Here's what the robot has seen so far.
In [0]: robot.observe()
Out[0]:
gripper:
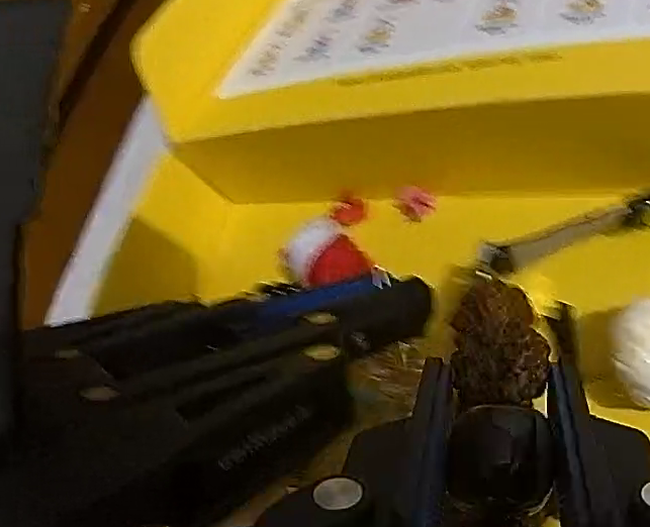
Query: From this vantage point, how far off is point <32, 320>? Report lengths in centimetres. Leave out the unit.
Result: 97.8
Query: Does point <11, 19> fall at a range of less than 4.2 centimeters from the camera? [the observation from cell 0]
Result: no
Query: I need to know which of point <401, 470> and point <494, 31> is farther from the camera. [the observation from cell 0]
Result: point <494, 31>
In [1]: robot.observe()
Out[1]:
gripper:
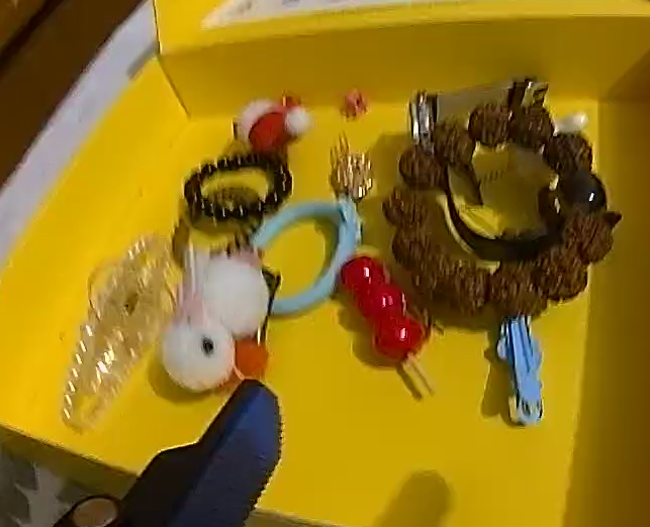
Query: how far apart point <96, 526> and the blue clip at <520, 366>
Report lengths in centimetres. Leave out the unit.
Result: 16.3
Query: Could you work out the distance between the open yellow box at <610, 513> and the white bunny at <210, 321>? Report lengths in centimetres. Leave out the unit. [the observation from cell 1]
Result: 15.6
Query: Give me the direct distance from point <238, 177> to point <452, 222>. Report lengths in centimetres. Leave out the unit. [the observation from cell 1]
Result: 14.8
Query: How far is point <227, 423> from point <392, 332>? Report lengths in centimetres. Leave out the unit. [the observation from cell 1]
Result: 14.0
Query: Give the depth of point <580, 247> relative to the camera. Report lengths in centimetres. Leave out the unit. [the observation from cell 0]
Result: 20.9
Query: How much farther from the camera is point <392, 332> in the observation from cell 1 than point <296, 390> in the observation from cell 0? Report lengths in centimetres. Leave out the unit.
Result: 11.6
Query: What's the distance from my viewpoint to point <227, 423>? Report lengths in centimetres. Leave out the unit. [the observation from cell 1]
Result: 10.0
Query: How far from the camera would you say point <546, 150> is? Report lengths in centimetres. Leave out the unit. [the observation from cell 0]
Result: 20.8
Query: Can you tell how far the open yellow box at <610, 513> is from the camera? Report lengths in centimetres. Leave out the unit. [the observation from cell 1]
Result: 17.6
